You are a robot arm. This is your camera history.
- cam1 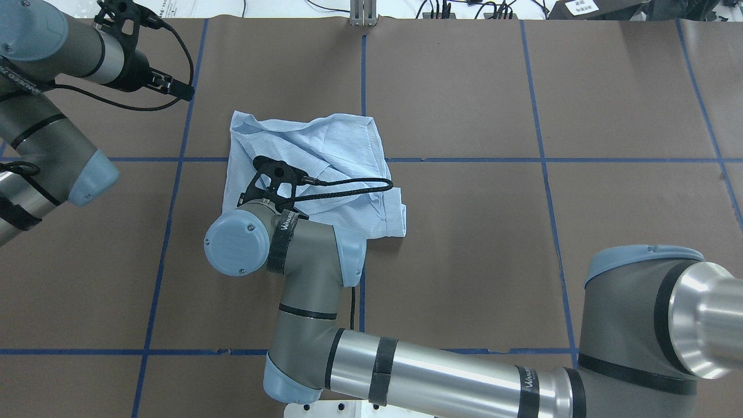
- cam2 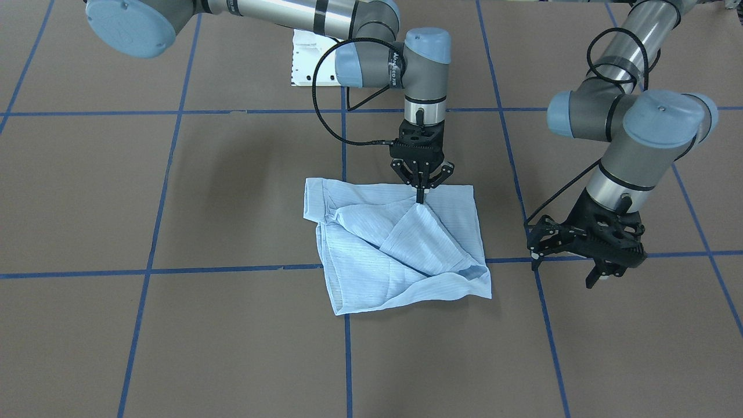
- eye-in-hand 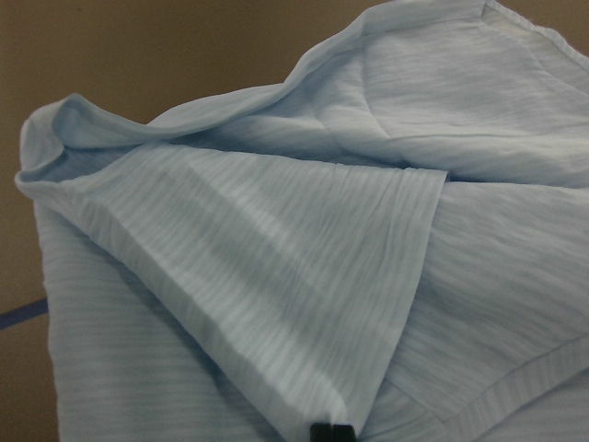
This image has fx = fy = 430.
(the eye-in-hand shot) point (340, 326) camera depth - 18cm
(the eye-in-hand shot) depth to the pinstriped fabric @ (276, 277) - 19cm
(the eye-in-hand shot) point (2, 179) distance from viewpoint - 31cm
